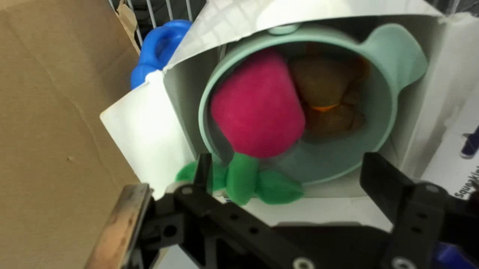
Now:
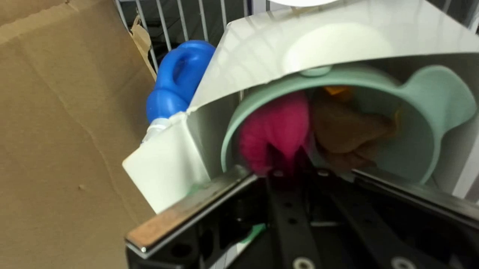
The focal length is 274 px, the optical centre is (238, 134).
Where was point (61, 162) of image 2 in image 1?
[50, 133]
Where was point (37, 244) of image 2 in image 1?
[27, 210]
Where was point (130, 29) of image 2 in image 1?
[116, 9]
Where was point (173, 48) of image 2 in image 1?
[157, 26]
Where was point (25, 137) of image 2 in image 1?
[14, 106]
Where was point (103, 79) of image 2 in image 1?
[89, 56]
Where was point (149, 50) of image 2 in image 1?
[136, 30]
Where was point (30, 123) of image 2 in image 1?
[19, 94]
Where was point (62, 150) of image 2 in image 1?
[50, 121]
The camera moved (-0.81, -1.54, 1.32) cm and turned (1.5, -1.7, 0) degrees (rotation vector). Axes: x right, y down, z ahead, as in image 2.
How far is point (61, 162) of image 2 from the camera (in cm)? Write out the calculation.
Match in image 1: (50, 133)
Lens distortion: small
Corrected for the turn = (50, 133) rotated by (-1.5, 1.7, 0) degrees = (62, 140)
Disparity in y = 140 - 162 = -22 px
Pixels from centre = 140 - 134 = 6 px
Depth = (focal length * move down - pixels from centre * move ahead) / disparity = (274 * (-1.54) - 6 * 1.32) / (-22) = (-421.96 - 7.92) / (-22) = -429.88 / (-22) = 19.5 cm
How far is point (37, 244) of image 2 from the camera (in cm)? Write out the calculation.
Match in image 1: (27, 210)
Lens distortion: small
Corrected for the turn = (27, 210) rotated by (-1.5, 1.7, 0) degrees = (38, 216)
Disparity in y = 216 - 244 = -28 px
Pixels from centre = 216 - 134 = 82 px
Depth = (focal length * move down - pixels from centre * move ahead) / disparity = (274 * (-1.54) - 82 * 1.32) / (-28) = (-421.96 - 108.24) / (-28) = -530.2 / (-28) = 18.9 cm
